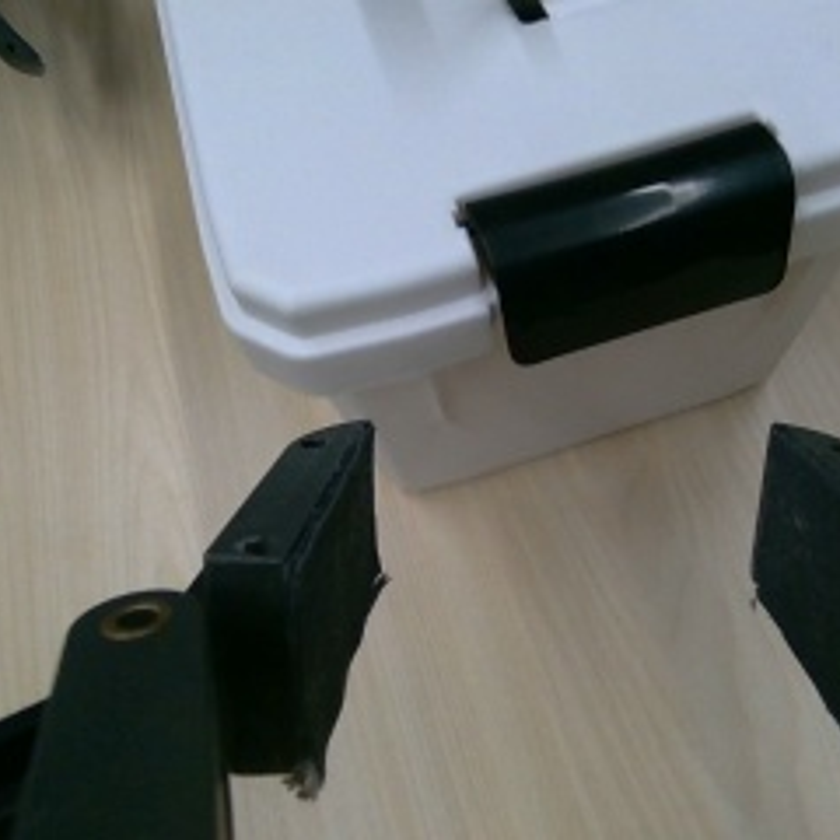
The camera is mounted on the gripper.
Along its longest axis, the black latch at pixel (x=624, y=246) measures 6.6 centimeters.
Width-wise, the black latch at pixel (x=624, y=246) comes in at 3.6 centimeters.
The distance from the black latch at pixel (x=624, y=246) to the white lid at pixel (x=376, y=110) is 6.5 centimeters.
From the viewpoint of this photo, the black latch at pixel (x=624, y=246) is 15.9 centimeters away.
